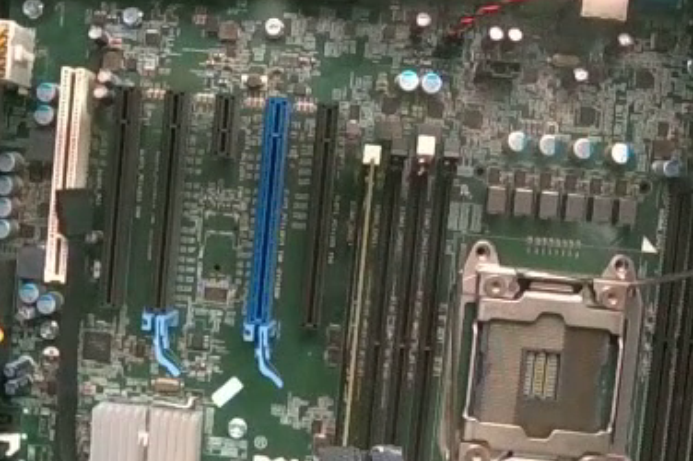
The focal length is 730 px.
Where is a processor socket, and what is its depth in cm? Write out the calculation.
Position in the image: (540, 358)
Opposite edges: (444, 363), (633, 382)
Apparent size = √((633 - 444)² + (382 - 363)²) = 190 px
True size ≈ 7.7 cm
Depth = focal length × true size / apparent size = 730 × 7.7 / 190 = 29.6 cm
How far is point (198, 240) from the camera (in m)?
0.300
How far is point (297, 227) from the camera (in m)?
0.298
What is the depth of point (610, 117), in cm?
29.2
